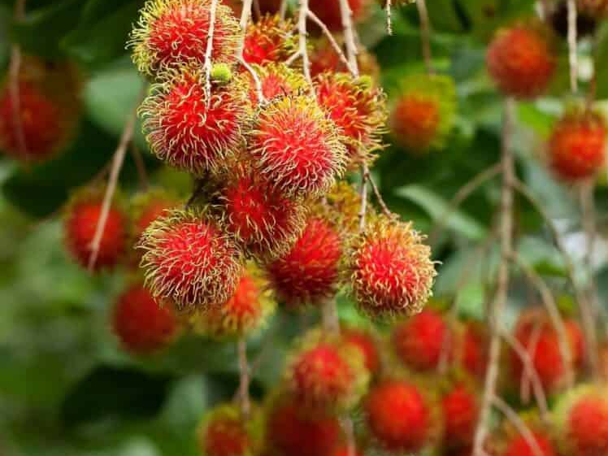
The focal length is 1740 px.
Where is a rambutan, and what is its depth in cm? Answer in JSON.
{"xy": [181, 31], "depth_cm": 85.7}
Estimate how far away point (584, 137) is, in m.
1.170
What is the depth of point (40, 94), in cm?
122.5
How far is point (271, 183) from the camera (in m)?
0.853
